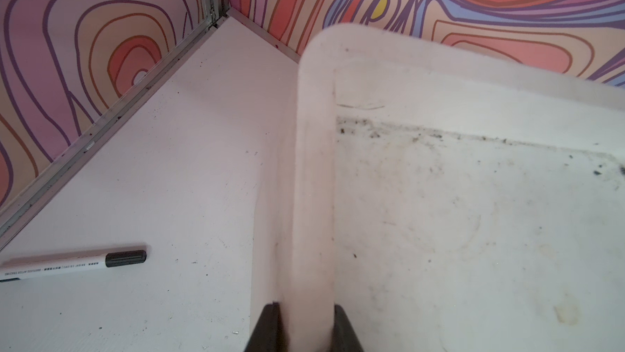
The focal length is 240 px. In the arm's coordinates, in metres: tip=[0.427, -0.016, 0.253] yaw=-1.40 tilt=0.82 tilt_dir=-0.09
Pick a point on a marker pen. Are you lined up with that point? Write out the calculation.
Marker pen: pixel (27, 270)
Going straight down, the gripper lands at: (301, 318)
Error right in the image ≈ -0.243 m
Error up in the image ≈ 0.017 m
Image right, in the arm's axes = (cos(yaw), sin(yaw)) = (cos(-1.40), sin(-1.40)) = (0.170, -0.985)
Image up, in the arm's axes = (-sin(yaw), cos(yaw)) = (0.985, 0.170)
Move = error right · image right + error up · image up = -0.243 · (0.170, -0.985) + 0.017 · (0.985, 0.170) = (-0.025, 0.242) m
New position = tip + move = (0.427, -0.016) + (-0.025, 0.242) = (0.402, 0.226) m
Distance to move = √((-0.025)² + 0.242²) = 0.243 m
Lined up (within 0.02 m)? 0.243 ≥ 0.02, so no
